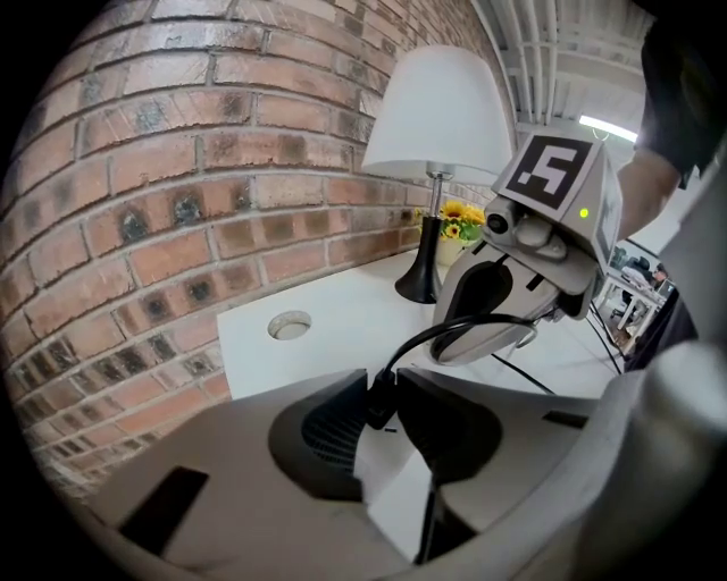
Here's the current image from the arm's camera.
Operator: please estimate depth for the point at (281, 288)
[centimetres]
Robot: 27.6 centimetres.
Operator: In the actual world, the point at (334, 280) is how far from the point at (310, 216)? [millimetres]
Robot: 125 millimetres.
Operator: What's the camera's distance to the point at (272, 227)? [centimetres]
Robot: 22.9 centimetres.
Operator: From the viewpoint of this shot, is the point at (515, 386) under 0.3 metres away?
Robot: Yes.
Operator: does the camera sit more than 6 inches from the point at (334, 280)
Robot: Yes.
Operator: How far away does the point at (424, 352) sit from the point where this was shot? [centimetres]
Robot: 18.3 centimetres.
